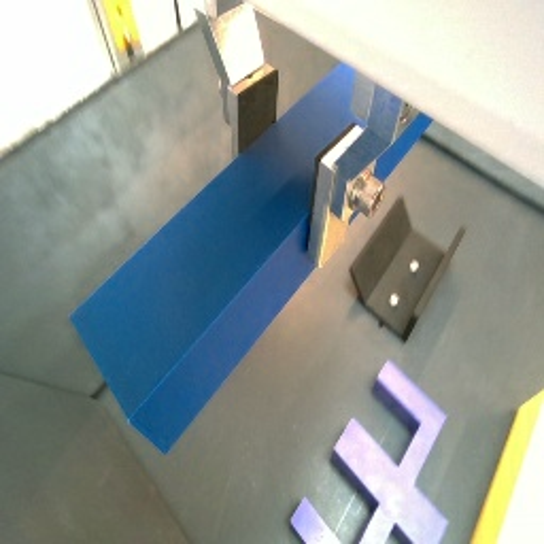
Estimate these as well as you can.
| the spot at pixel (111, 502) camera depth | 295 mm |
| the spot at pixel (362, 143) depth value | 124 mm |
| the spot at pixel (69, 417) camera distance | 333 mm |
| d(the spot at pixel (362, 143), the spot at pixel (147, 358)) | 98 mm |
| the spot at pixel (472, 171) camera distance | 510 mm |
